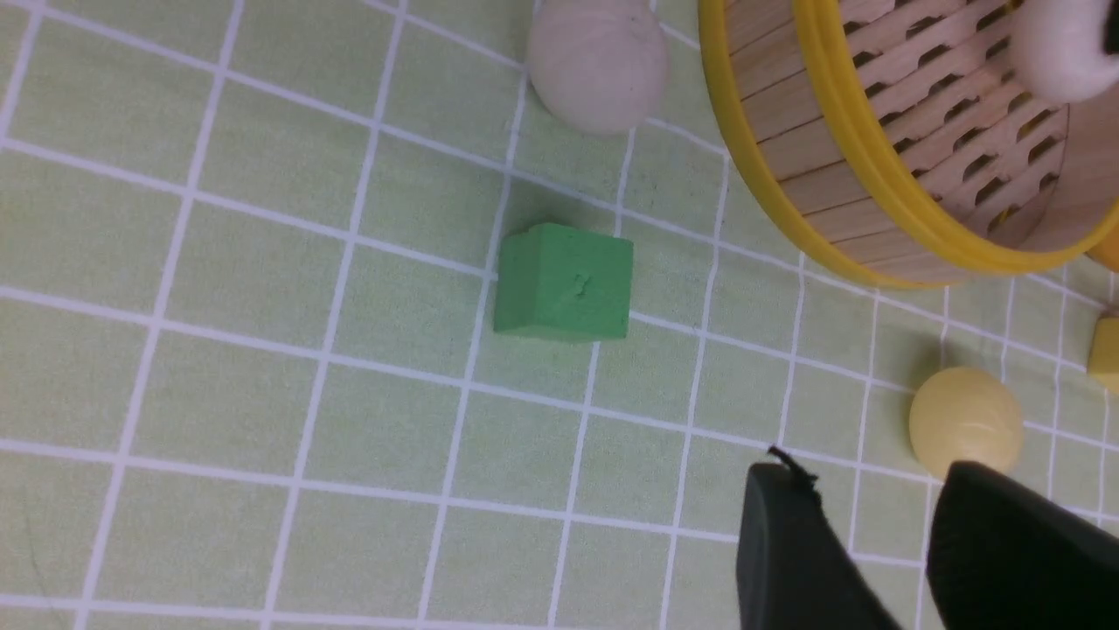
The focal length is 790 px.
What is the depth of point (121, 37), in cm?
23.2
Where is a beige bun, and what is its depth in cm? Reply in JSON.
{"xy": [599, 64], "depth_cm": 27.1}
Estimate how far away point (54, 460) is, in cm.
21.5
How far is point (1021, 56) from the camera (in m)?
0.35
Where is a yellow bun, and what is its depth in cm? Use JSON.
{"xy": [963, 421], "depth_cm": 34.7}
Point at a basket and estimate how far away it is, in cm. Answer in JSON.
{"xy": [840, 175], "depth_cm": 29.7}
